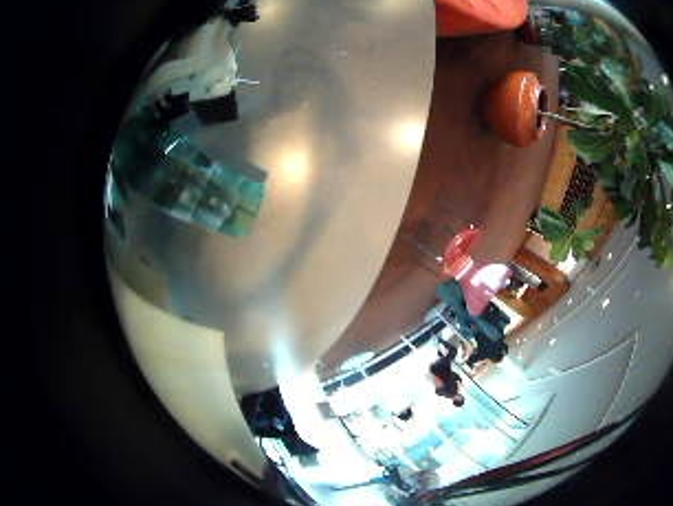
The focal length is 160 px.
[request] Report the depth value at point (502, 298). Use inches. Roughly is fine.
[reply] Depth: 163 in.
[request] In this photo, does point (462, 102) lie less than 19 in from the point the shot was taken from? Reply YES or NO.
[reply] NO
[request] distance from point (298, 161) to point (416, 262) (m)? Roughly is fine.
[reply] 1.66 m or so.
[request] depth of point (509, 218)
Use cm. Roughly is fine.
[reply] Maybe 188 cm.
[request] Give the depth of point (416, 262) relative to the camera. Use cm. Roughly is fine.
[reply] That's 153 cm.
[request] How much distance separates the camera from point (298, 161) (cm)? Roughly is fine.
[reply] Estimated at 9 cm.
